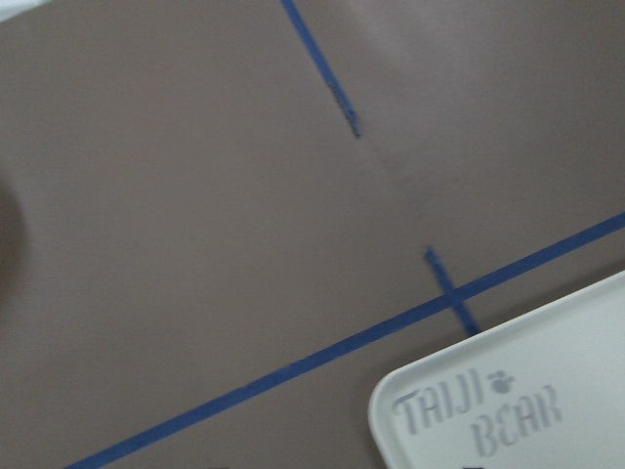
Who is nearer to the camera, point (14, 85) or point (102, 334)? point (102, 334)
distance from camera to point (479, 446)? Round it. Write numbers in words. thirty centimetres
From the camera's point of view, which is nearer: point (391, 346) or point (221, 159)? point (391, 346)
